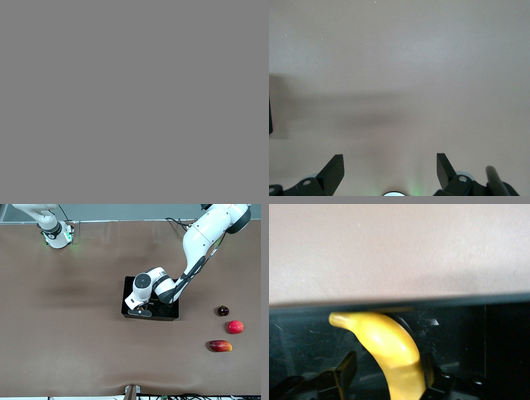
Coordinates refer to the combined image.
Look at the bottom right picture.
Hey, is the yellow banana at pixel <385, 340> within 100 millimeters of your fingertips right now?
yes
